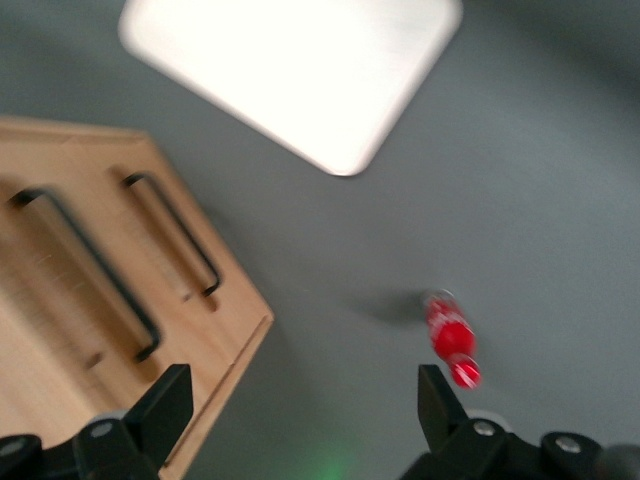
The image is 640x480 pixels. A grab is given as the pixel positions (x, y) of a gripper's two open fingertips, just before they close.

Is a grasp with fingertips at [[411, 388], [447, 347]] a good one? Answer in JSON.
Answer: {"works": false, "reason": "slips"}

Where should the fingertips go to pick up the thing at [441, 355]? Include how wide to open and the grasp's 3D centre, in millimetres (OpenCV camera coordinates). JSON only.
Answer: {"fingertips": [[438, 383], [482, 340]], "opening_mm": 73, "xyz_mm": [155, 140, 440]}

